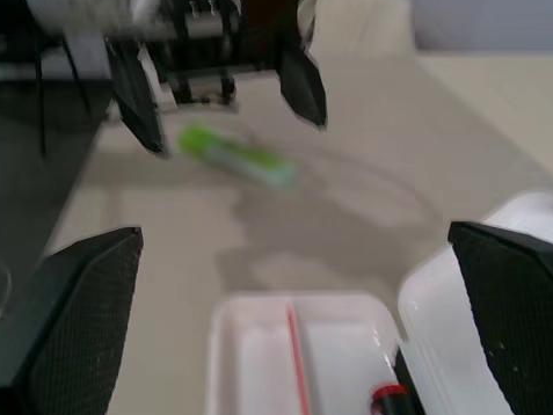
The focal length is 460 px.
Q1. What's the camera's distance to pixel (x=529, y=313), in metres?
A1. Around 0.076 m

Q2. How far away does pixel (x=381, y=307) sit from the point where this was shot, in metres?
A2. Around 0.246 m

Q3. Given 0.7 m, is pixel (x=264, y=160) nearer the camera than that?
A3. Yes

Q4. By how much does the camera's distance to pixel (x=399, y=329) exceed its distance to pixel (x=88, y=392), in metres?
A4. Around 0.186 m

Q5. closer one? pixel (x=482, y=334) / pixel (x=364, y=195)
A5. Pixel (x=482, y=334)

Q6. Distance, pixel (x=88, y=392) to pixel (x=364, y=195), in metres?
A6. Around 0.321 m

